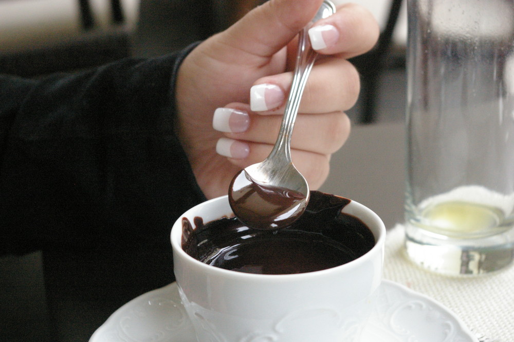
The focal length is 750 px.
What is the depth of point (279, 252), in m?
0.29
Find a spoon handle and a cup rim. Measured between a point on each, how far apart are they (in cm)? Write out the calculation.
Spoon handle: at (295, 95), depth: about 33.5 cm
Cup rim: at (281, 276), depth: about 24.6 cm
Gap across the image: about 6.8 cm
Depth gap = 33.5 - 24.6 = 8.9 cm
Distance = sqrt(gap across the image^2 + depth gap^2) = sqrt(6.8^2 + 8.9^2) = 11.2 cm
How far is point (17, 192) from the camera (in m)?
0.40
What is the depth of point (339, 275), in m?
0.25
